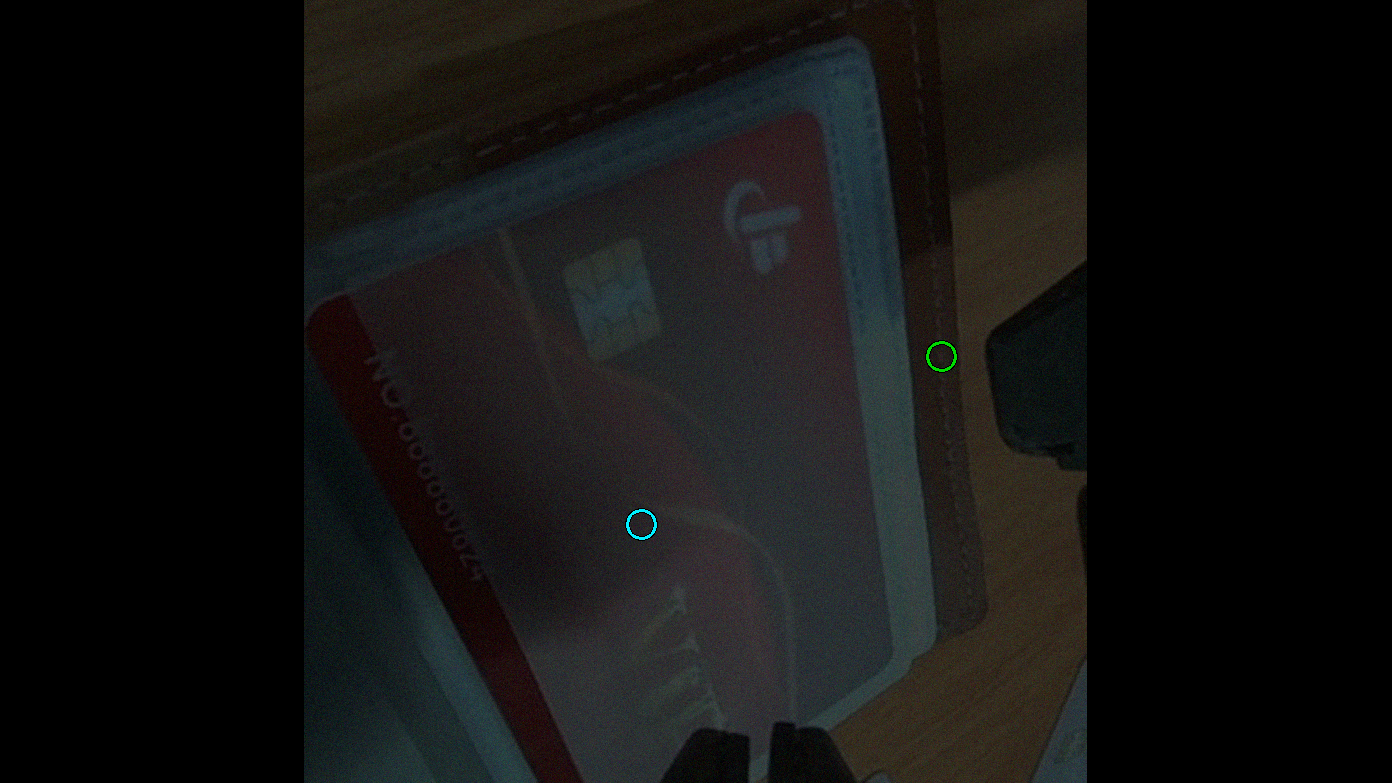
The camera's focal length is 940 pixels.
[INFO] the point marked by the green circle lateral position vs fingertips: right 26 mm
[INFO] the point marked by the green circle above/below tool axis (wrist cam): up 23 mm
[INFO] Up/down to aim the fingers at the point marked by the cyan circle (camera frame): up
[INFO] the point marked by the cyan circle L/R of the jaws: left
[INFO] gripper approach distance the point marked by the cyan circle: 22 mm
